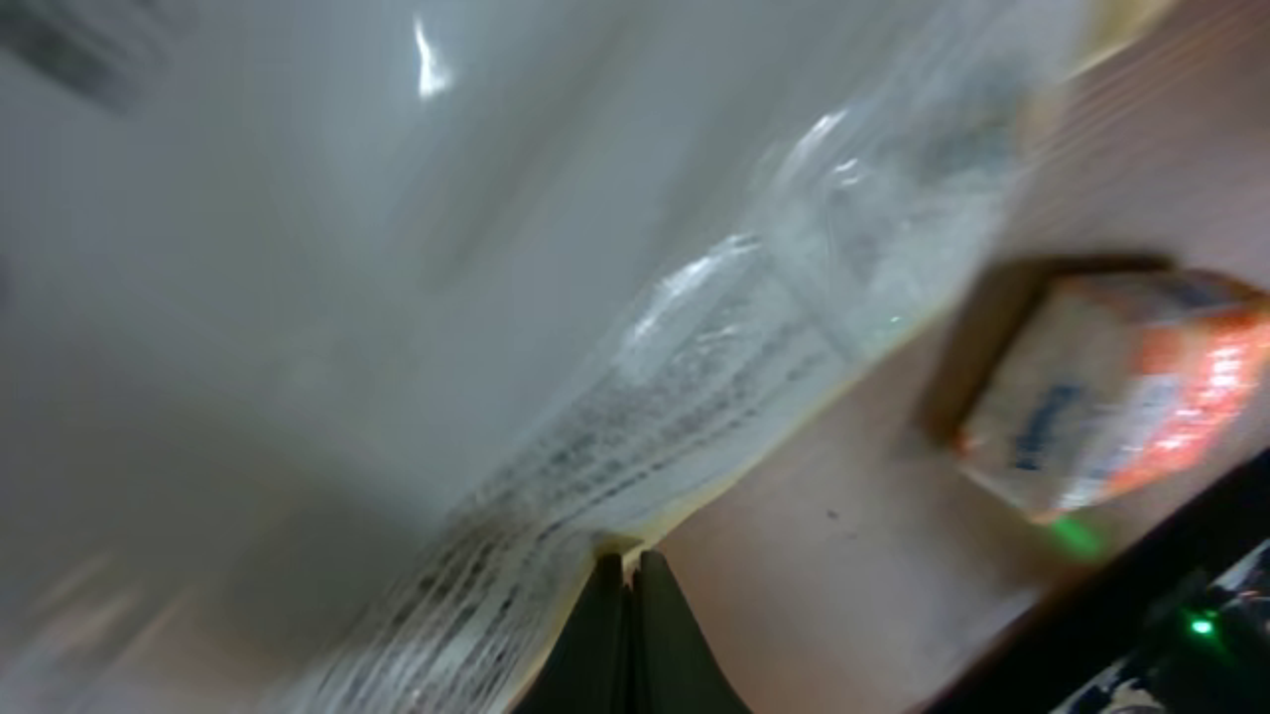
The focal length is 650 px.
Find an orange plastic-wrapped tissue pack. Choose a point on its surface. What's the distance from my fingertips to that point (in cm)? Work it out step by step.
Where the fingertips would meet: pixel (630, 586), depth ≈ 9.5 cm
Orange plastic-wrapped tissue pack: pixel (1126, 377), depth ≈ 13.1 cm
Ahead = object depth − fingertip depth = 13.1 − 9.5 = 3.6 cm
Right of the fingertips ≈ 10.1 cm
Down from the fingertips ≈ -3.0 cm
Distance = √(ahead² + right² + down²) = √(3.6² + 10.1² + (-3.0)²) = 11.1 cm
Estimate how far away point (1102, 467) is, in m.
0.140
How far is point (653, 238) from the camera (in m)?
0.090
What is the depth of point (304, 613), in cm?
9.7
